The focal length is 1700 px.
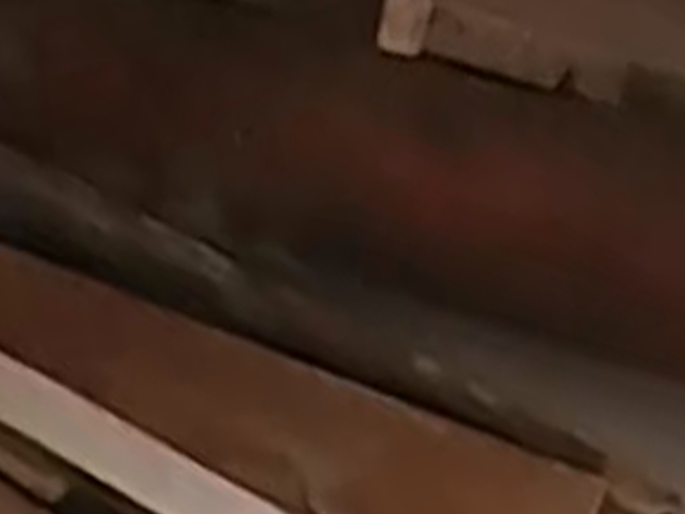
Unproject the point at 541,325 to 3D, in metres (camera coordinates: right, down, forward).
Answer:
(0.102, 0.036, 0.875)

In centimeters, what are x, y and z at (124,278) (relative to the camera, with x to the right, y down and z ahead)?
(-11.8, 1.2, 91.8)

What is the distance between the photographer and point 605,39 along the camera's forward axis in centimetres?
118.3

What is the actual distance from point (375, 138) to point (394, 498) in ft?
0.647

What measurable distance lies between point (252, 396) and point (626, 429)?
19.0cm

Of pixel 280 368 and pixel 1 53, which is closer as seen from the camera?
pixel 280 368

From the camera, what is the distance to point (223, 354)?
88.1 centimetres

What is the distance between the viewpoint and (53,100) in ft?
3.237

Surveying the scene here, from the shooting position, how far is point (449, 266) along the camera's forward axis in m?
0.893

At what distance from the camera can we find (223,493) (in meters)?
0.821

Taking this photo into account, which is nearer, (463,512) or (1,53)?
(463,512)

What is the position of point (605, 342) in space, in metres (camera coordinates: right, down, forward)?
(0.134, 0.044, 0.865)

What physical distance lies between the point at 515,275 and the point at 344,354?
3.83 inches

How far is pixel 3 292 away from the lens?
0.915 m

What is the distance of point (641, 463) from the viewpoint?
0.850m

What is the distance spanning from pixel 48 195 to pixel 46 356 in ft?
0.311

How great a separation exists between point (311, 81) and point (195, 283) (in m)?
0.124

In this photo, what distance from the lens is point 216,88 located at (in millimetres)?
933

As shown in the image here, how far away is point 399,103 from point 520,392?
164 millimetres

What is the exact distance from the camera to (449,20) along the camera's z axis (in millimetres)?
981
